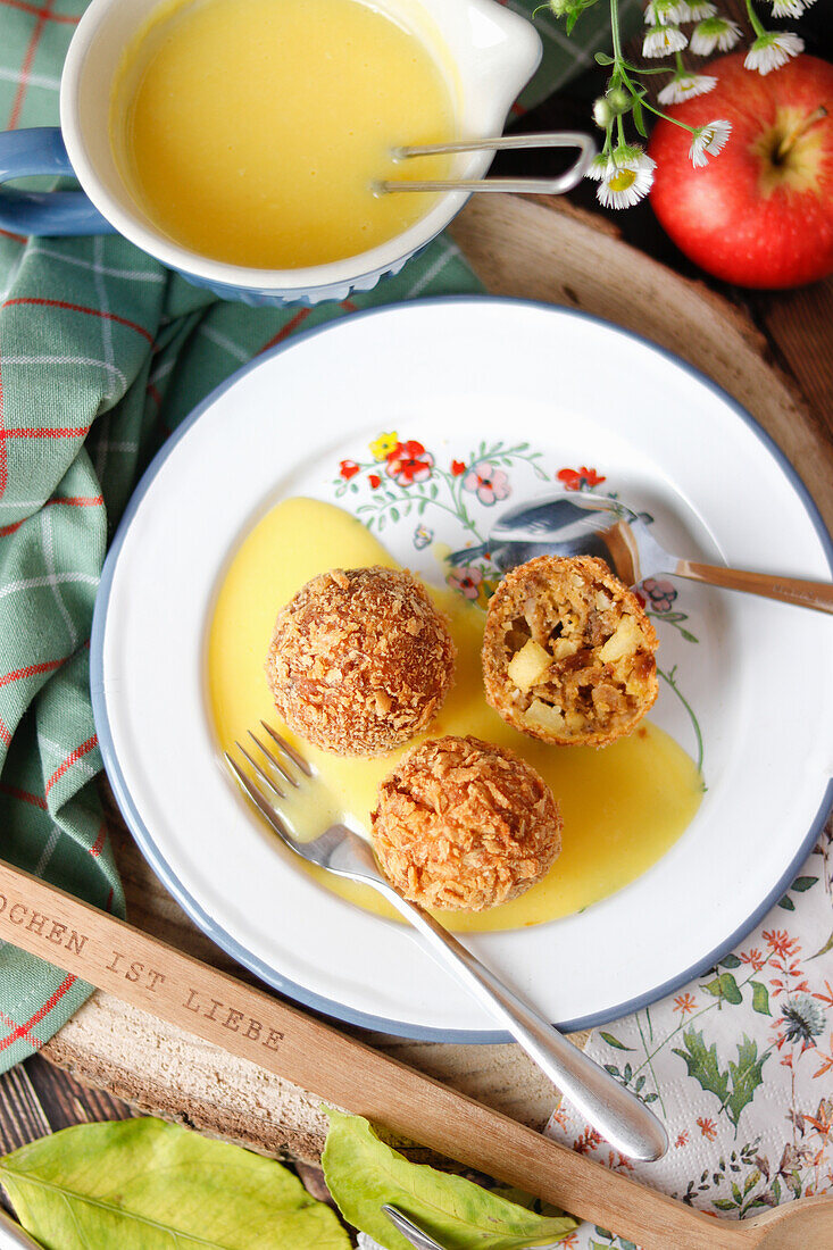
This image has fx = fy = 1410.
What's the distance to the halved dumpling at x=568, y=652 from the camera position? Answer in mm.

432 mm

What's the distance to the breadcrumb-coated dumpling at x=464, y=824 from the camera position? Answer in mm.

407 mm

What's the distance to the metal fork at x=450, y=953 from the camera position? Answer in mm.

429 mm

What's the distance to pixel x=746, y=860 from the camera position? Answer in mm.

441 mm

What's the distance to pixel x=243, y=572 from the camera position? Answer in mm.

465 mm

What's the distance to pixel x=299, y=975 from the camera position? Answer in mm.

436 mm

